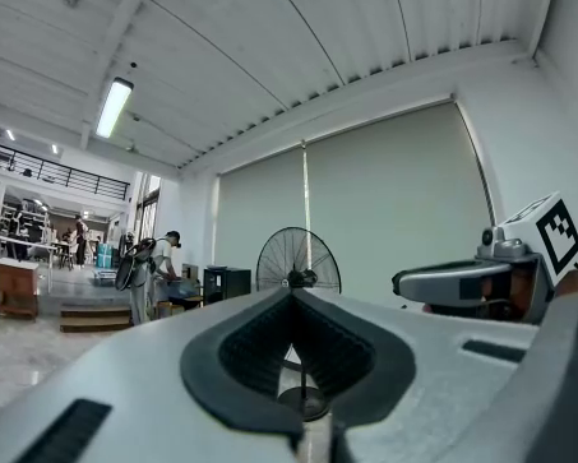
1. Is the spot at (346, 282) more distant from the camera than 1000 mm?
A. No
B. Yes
B
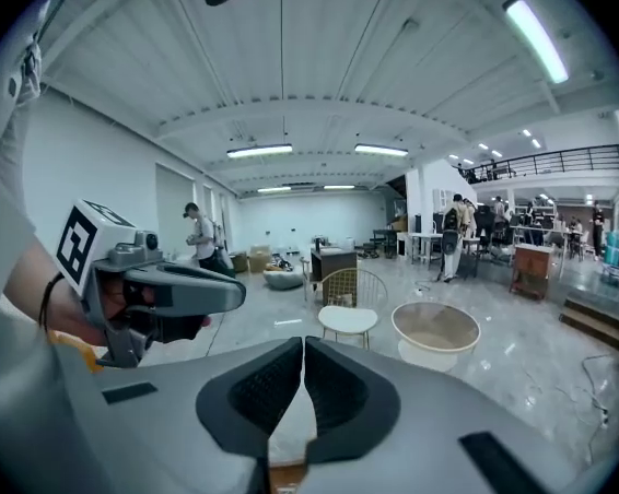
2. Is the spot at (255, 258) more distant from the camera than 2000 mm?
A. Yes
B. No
A
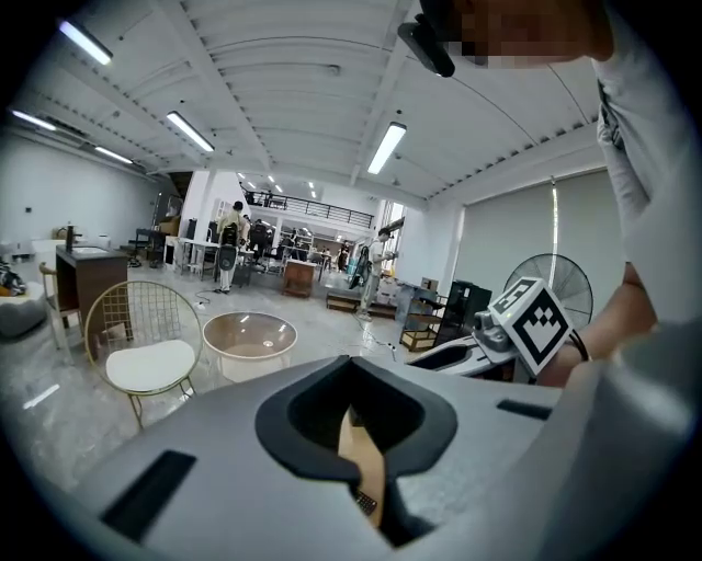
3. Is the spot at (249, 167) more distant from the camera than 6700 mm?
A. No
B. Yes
A
